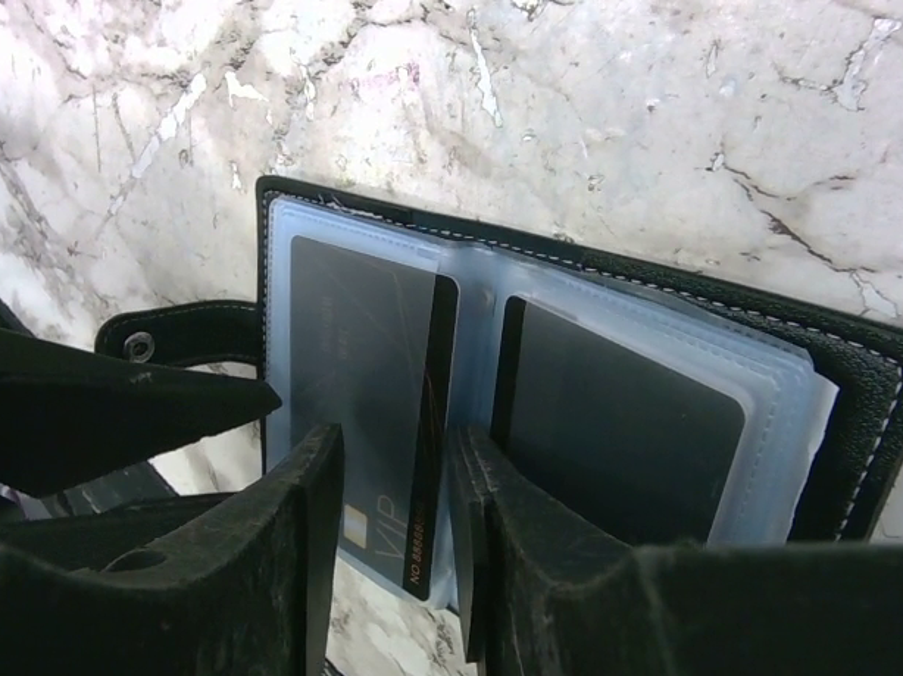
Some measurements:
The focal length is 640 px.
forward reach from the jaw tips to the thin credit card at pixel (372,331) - 0.8 in
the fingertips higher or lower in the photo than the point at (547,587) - Higher
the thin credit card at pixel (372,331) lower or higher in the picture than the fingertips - Higher
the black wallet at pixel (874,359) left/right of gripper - Right
